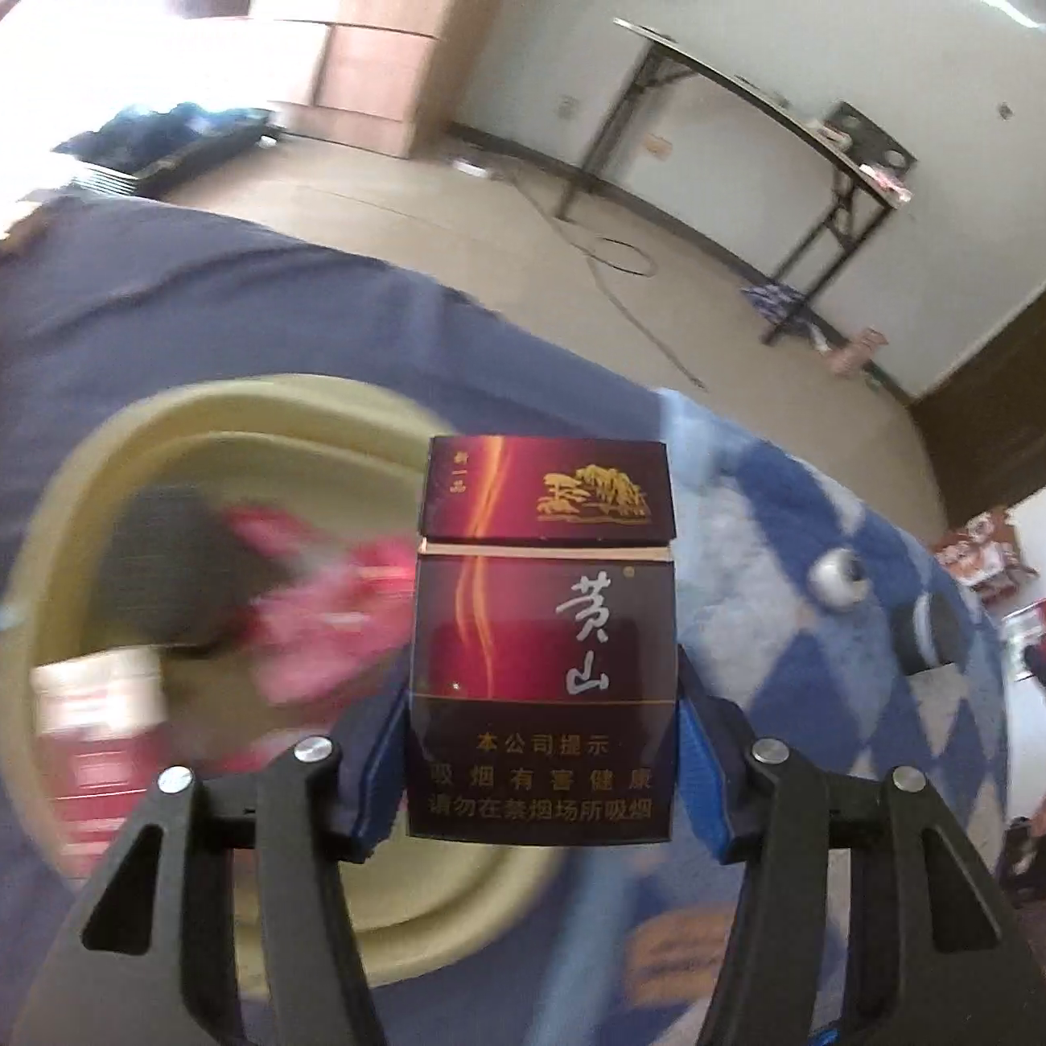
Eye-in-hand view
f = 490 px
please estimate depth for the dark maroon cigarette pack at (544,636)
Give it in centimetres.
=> That's 9.9 centimetres.
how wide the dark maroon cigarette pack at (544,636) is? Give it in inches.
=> 2.2 inches, roughly.
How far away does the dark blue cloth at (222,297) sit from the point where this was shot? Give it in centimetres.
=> 25.3 centimetres.
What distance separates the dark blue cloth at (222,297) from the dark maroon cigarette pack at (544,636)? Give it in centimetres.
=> Roughly 31.6 centimetres in a straight line.
